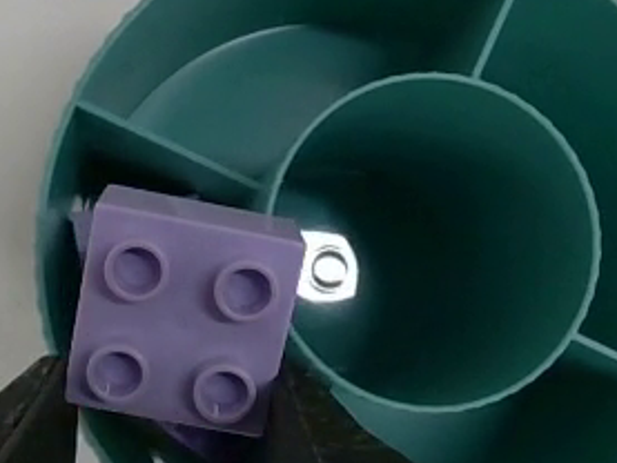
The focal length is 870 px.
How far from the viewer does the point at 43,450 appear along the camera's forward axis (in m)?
0.11

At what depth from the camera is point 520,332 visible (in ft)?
0.58

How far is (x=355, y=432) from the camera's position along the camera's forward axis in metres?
0.11

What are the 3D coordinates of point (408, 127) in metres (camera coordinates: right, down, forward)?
(0.021, -0.022, 0.190)

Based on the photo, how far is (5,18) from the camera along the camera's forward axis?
267 millimetres

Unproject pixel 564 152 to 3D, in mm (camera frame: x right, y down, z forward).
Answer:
(46, -14, 167)

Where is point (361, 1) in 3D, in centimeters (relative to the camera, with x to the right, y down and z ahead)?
(1.3, -5.9, 23.1)

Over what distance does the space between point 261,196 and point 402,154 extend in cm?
5.2

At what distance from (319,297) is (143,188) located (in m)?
0.07

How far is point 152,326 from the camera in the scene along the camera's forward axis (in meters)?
0.13

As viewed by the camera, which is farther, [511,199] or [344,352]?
[344,352]

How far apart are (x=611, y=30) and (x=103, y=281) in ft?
0.44

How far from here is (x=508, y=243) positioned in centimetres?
19.4

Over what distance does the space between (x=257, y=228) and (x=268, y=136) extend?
12.5cm

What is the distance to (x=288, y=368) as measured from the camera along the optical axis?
0.13m

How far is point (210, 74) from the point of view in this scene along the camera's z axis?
0.25 m

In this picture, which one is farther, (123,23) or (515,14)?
(515,14)

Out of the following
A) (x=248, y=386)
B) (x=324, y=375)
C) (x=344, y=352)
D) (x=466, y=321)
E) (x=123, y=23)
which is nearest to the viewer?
(x=248, y=386)

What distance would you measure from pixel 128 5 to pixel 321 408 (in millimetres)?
194

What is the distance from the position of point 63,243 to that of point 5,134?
3.77 inches

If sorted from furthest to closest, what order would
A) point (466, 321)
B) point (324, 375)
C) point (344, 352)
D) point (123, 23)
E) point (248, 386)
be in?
point (344, 352)
point (466, 321)
point (123, 23)
point (324, 375)
point (248, 386)

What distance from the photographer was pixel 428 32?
233 millimetres

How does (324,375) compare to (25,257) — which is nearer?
(324,375)
